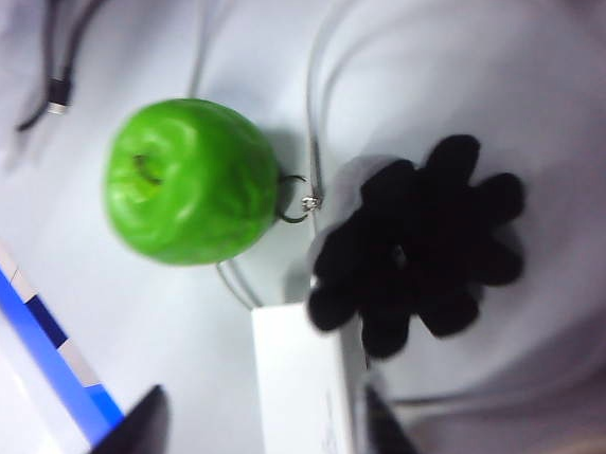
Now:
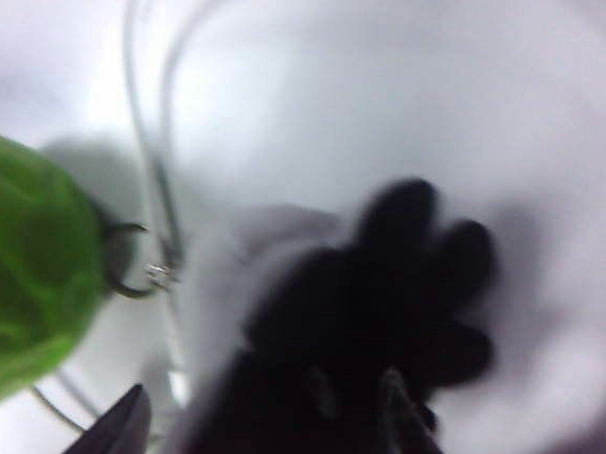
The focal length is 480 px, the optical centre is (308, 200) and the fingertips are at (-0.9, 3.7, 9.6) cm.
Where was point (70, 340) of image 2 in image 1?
[256, 229]
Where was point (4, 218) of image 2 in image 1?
[241, 147]
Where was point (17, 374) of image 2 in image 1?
[231, 234]
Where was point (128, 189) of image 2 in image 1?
[296, 156]
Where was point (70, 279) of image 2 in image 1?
[264, 191]
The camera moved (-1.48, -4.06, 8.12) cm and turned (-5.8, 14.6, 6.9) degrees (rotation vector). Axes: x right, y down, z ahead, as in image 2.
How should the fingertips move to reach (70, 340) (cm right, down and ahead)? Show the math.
In image 1: (256, 229)
Lens distortion: small
Without the rotation = (256, 229) rotated by (5.8, -14.6, -6.9) degrees = (127, 195)
Disparity in y = 195 - 340 = -145 px
Pixels from centre = 195 - 200 = -5 px
Depth = (focal length × move down - pixels from centre × move ahead) / disparity = (480 × (-4.06) - (-5) × 8.12) / (-145) = (-1948.8 - (-40.6)) / (-145) = -1908.2 / (-145) = 13.2 cm
Right of the camera = (x - centre x) × depth / focal length = (70 - 308) × 13.2 / 480 = -6.5 cm
Down from the camera = (y - centre y) × depth / focal length = (340 - 200) × 13.2 / 480 = 3.9 cm
Offset = (right, down, depth) - fingertips = (-6.5, 3.9, 13.2) - (-0.9, 3.7, 9.6) = (-5.6, 0.2, 3.6) cm
Would the fingertips close on that exact spot? no
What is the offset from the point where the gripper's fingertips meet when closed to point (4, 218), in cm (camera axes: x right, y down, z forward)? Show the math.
In image 1: (241, 147)
Lens distortion: small
Without the rotation = (241, 147) rotated by (5.8, -14.6, -6.9) degrees = (97, 108)
Disparity in y = 108 - 218 = -110 px
Pixels from centre = 108 - 200 = -92 px
Depth = (focal length × move down - pixels from centre × move ahead) / disparity = (480 × (-4.06) - (-92) × 8.12) / (-110) = (-1948.8 - (-747.04)) / (-110) = -1201.76 / (-110) = 10.9 cm
Right of the camera = (x - centre x) × depth / focal length = (4 - 308) × 10.9 / 480 = -6.9 cm
Down from the camera = (y - centre y) × depth / focal length = (218 - 200) × 10.9 / 480 = 0.4 cm
Offset = (right, down, depth) - fingertips = (-6.9, 0.4, 10.9) - (-0.9, 3.7, 9.6) = (-6.0, -3.3, 1.3) cm
Would the fingertips close on that exact spot? no
